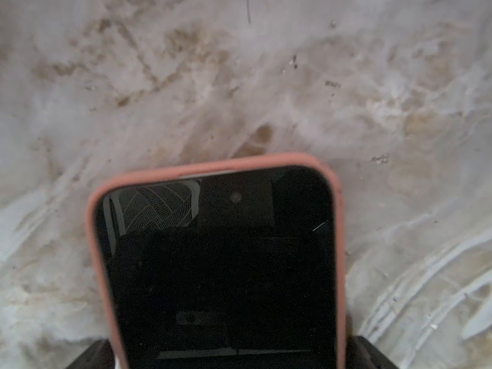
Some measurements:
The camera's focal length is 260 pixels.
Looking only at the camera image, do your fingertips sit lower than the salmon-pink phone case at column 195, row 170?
Yes.
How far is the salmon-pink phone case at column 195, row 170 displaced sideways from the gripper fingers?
0.4 inches left.
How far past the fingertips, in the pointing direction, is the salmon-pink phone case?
About 0.5 inches.
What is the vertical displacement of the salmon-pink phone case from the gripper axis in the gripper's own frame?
2.4 inches up.
